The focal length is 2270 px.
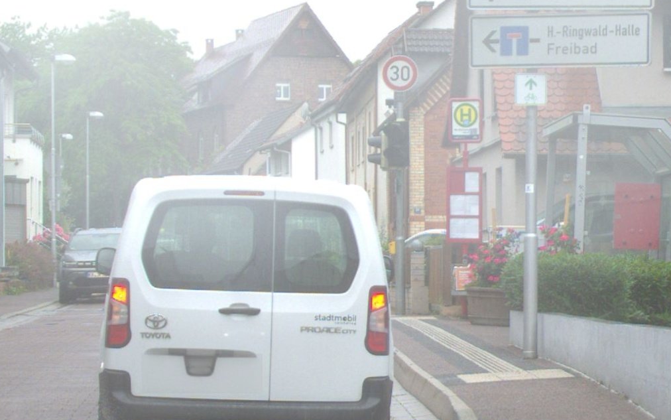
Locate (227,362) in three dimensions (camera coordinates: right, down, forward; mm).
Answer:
(-625, 871, 13090)

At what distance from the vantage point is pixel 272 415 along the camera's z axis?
1303cm

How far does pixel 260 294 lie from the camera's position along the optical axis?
42.9 ft

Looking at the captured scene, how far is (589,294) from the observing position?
73.1ft

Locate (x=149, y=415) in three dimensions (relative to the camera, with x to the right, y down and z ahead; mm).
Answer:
(-1052, 1156, 12895)

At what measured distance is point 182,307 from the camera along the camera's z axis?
1308cm

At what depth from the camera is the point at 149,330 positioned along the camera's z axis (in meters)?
13.1

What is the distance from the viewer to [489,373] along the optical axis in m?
19.5

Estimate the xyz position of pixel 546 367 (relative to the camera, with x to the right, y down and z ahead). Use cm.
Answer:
(193, 144, 2070)

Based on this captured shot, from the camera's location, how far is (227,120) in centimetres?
1313

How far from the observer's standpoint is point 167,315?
13.1 meters

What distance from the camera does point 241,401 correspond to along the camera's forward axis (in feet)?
42.8

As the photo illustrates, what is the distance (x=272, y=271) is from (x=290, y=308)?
240mm
